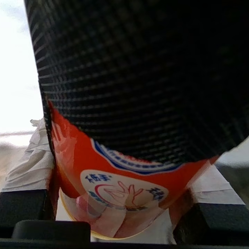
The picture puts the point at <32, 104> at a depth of 43.6 cm.
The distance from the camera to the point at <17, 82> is 38.3 cm.
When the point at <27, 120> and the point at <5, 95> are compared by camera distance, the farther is the point at <27, 120>.
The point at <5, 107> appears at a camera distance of 42.3 cm.
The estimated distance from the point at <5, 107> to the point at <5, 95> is 3.2 cm.
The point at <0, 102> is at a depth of 41.1 cm.
